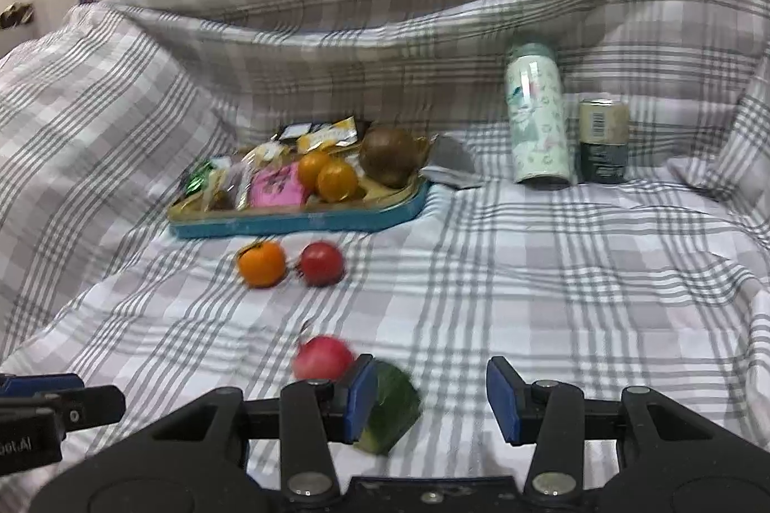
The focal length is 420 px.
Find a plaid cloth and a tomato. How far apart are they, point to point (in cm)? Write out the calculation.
Plaid cloth: pixel (713, 280), depth: about 27.8 cm
Tomato: pixel (323, 267), depth: about 31.5 cm
Gap in the image plane: about 30.7 cm
Depth gap = 31.5 - 27.8 = 3.7 cm
Straight-line distance = sqrt(gap in the image plane^2 + depth gap^2) = sqrt(30.7^2 + 3.7^2) = 30.9 cm
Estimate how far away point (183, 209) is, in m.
0.416
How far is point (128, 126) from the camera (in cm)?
41.7
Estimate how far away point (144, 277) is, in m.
0.348
